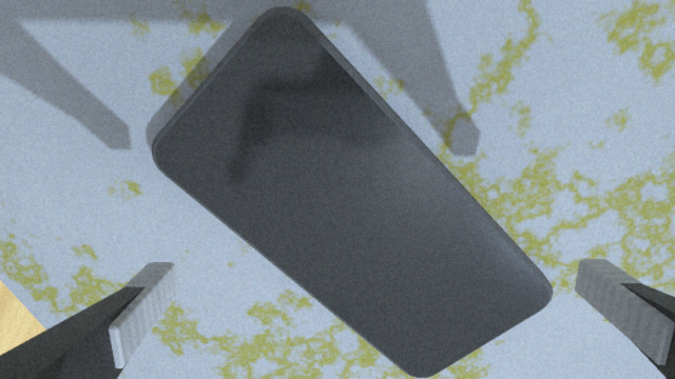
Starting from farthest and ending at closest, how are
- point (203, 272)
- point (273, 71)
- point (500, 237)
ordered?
point (203, 272) > point (500, 237) > point (273, 71)

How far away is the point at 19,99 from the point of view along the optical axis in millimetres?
135

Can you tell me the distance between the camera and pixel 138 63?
12.9cm

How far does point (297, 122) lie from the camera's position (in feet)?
0.42

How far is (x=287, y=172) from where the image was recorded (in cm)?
13.4

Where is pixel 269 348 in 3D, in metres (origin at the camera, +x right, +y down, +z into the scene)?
(-0.031, 0.072, 0.179)

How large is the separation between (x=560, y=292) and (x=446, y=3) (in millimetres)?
121

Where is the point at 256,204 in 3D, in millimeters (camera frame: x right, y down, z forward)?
(-28, 5, 140)

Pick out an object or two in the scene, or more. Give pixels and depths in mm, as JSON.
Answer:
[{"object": "phone", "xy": [346, 198], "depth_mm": 137}]

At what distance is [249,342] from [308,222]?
0.240 ft

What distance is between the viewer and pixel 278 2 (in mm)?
120

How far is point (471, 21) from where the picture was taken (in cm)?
12.1

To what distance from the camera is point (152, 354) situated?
0.18 metres

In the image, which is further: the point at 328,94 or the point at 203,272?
the point at 203,272

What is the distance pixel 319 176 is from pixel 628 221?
11.6cm

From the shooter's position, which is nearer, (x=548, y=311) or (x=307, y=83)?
(x=307, y=83)

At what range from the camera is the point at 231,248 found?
15.7 cm

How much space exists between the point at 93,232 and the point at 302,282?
0.09 meters
